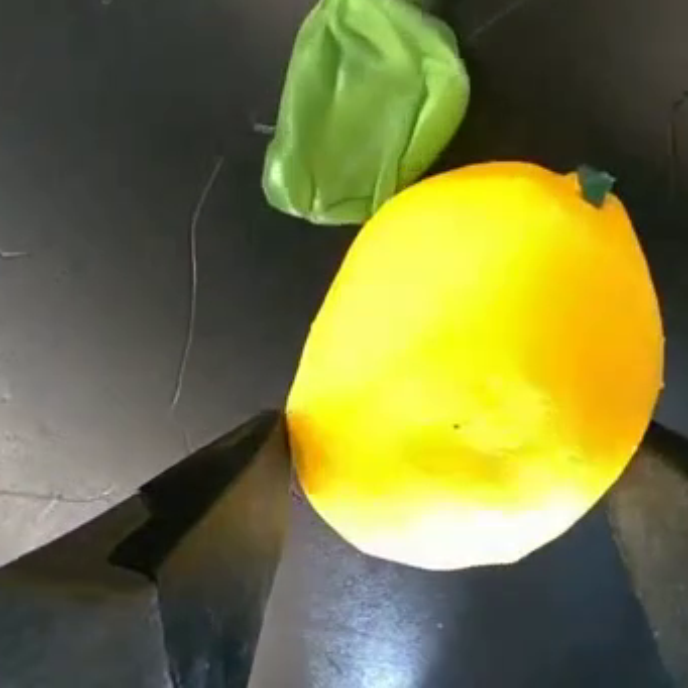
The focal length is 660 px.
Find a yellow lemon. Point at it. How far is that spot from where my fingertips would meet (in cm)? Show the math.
Where the fingertips would meet: at (454, 445), depth: about 11.0 cm
Yellow lemon: at (477, 386), depth: about 8.1 cm
Ahead = object depth - fingertip depth = 8.1 - 11.0 = -2.9 cm
Right of the fingertips: about 0.0 cm
Down from the fingertips: about -1.2 cm
Total distance = sqrt(ahead^2 + right^2 + down^2) = sqrt((-2.9)^2 + 0.0^2 + (-1.2)^2) = 3.1 cm
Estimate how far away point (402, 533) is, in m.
0.092
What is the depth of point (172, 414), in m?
0.137
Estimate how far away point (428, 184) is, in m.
0.091
